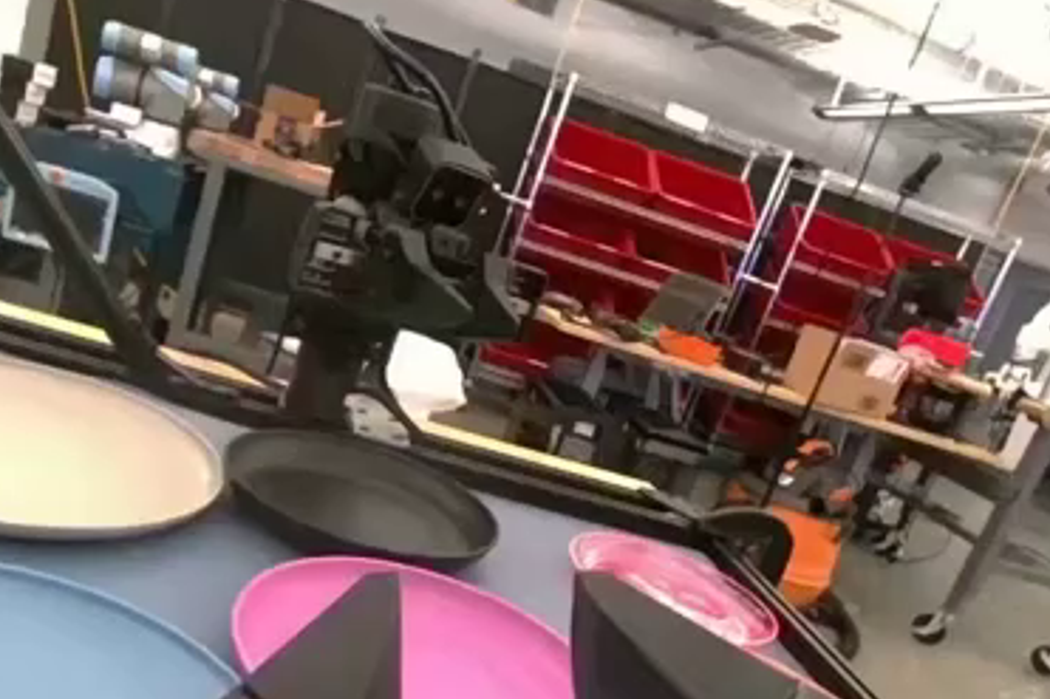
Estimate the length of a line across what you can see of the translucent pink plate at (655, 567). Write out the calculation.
Physical span ~ 15.3 cm
Edges: (583, 536), (778, 628)
Apparent span = sqrt((778 - 583)**2 + (628 - 536)**2) = 216 px
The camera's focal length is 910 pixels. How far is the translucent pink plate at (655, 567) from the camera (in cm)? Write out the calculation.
Depth = focal length * physical span / apparent span = 910 * 15.3 / 216 = 64.5 cm
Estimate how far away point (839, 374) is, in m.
2.94
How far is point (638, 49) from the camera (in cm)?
432.1
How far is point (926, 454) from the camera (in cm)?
329.0
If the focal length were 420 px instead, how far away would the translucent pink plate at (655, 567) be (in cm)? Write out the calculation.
Depth = focal length * physical span / apparent span = 420 * 15.3 / 216 = 29.8 cm
